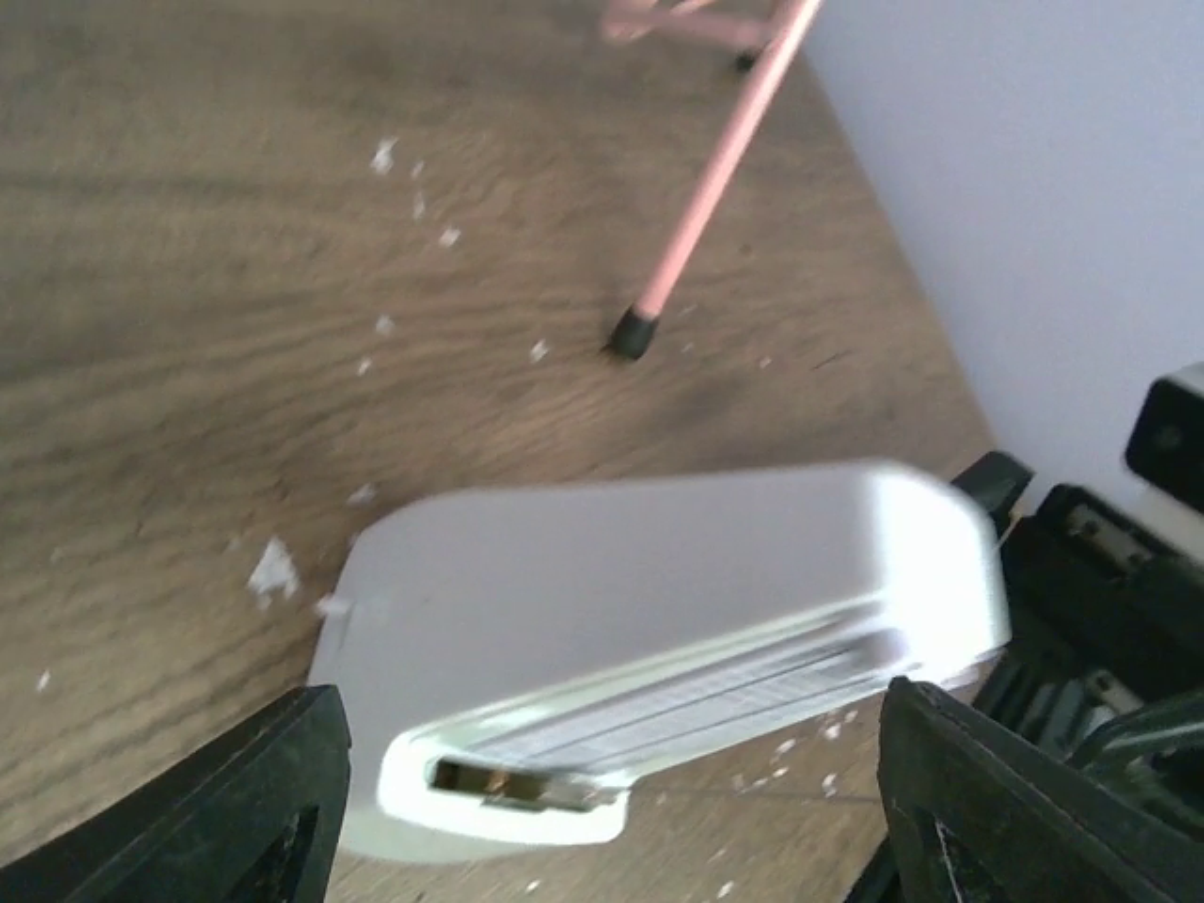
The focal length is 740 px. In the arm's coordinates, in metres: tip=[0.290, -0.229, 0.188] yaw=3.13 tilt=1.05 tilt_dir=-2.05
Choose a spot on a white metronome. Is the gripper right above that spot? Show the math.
White metronome: at (533, 649)
Spot straight below the gripper: (253, 776)
Error right in the image ≈ 0.035 m
Error up in the image ≈ 0.026 m
Image right, in the arm's axes = (cos(yaw), sin(yaw)) = (cos(3.13), sin(3.13)) = (-1.000, 0.012)
Image up, in the arm's axes = (-sin(yaw), cos(yaw)) = (-0.012, -1.000)
Move = error right · image right + error up · image up = 0.035 · (-1.000, 0.012) + 0.026 · (-0.012, -1.000) = (-0.035, -0.026) m
Target = tip + move = (0.290, -0.229) + (-0.035, -0.026) = (0.255, -0.255) m
Length of the move = √((-0.035)² + (-0.026)²) = 0.044 m
Lined up (within 0.02 m)? 0.044 ≥ 0.02, so no
